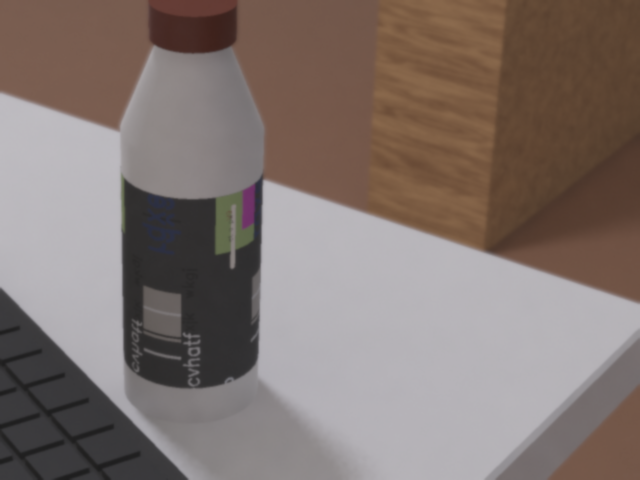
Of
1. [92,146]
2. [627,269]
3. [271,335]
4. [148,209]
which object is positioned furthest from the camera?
[627,269]

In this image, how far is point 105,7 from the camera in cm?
300.2

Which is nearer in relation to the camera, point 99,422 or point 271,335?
point 99,422

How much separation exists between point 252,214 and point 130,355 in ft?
0.238

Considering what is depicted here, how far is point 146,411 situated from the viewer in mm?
656

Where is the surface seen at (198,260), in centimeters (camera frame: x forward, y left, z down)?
(62.2, 4.2, 0.7)

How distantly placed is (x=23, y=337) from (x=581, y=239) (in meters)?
1.719

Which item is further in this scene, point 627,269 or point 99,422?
point 627,269

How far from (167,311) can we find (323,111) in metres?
2.038

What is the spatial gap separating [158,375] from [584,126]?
72.91 inches

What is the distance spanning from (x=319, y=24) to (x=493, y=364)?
2310 millimetres

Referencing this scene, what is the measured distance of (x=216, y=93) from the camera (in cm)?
60.3

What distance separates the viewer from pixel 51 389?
0.638 meters

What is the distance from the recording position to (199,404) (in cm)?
65.0

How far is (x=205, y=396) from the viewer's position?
0.649 metres

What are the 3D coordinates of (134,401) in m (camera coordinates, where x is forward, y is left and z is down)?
(0.660, 0.068, 0.059)

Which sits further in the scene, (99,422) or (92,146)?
(92,146)

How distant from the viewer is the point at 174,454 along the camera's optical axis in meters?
0.635

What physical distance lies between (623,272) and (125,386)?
5.415 feet

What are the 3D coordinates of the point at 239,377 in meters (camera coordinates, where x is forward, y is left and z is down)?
(0.653, 0.029, 0.050)

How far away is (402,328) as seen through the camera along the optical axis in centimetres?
71.8

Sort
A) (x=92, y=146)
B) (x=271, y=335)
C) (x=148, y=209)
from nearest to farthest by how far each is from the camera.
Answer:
(x=148, y=209) < (x=271, y=335) < (x=92, y=146)

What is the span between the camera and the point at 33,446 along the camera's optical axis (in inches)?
23.89
